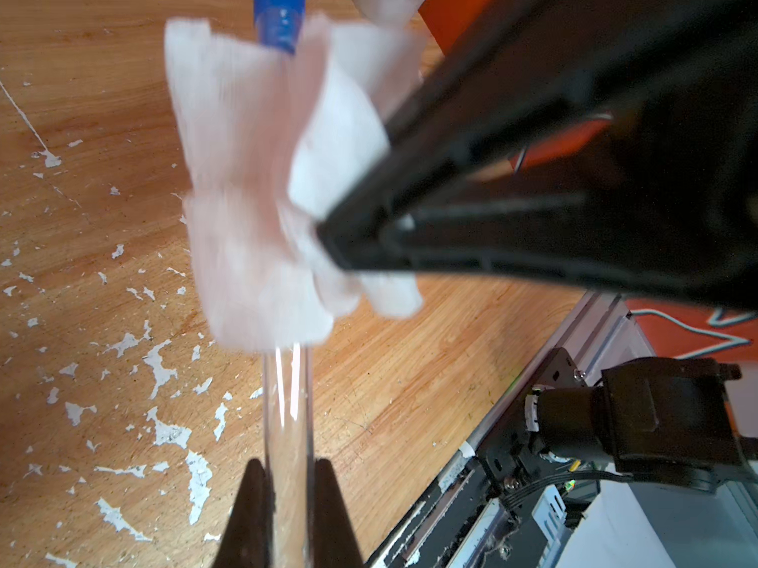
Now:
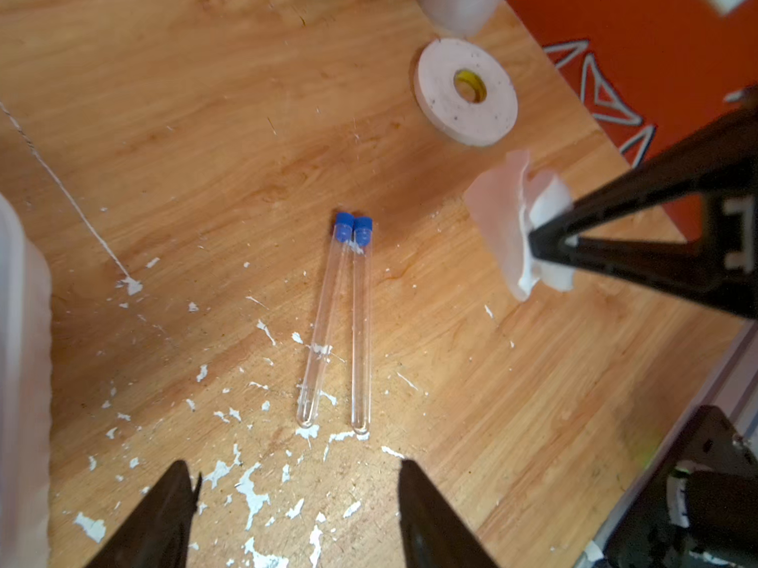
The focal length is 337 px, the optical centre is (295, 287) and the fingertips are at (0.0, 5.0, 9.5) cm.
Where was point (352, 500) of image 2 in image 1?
[260, 384]
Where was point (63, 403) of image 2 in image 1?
out of view
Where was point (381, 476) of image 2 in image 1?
[288, 366]
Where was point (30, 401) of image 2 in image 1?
out of view
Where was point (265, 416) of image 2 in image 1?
[180, 299]
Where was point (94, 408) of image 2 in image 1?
out of view
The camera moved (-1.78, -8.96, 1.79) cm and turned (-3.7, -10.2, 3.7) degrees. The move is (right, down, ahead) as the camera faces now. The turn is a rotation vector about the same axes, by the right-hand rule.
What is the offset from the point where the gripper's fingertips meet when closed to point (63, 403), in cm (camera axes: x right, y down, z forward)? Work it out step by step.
In image 1: out of view, so can't triangulate
Estimated depth ≈ 21.2 cm
Right of the camera ≈ -14.7 cm
Down from the camera ≈ 6.9 cm
Offset = (right, down, depth) − fingertips = (-14.7, 6.9, 21.2) − (0.0, 5.0, 9.5) = (-14.7, 1.9, 11.7) cm
Between the fingers? no
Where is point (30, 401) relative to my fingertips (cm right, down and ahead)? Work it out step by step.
In image 1: out of view, so can't triangulate
Estimated depth ≈ 16.8 cm
Right of the camera ≈ -13.3 cm
Down from the camera ≈ 5.4 cm
Offset = (right, down, depth) − fingertips = (-13.3, 5.4, 16.8) − (0.0, 5.0, 9.5) = (-13.3, 0.4, 7.3) cm
Between the fingers? no
